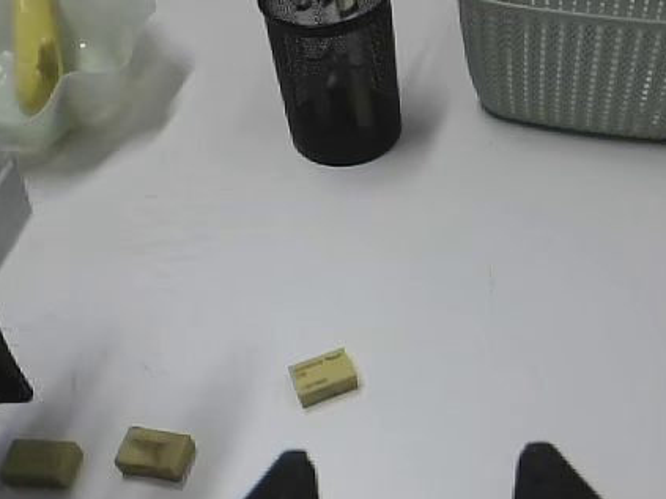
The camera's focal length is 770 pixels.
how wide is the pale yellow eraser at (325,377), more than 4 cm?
no

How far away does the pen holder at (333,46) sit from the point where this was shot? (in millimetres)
443 mm

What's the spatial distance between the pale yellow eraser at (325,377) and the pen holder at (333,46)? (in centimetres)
19.4 cm

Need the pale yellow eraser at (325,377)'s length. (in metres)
0.031 m

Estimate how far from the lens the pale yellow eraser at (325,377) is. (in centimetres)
38.9 cm

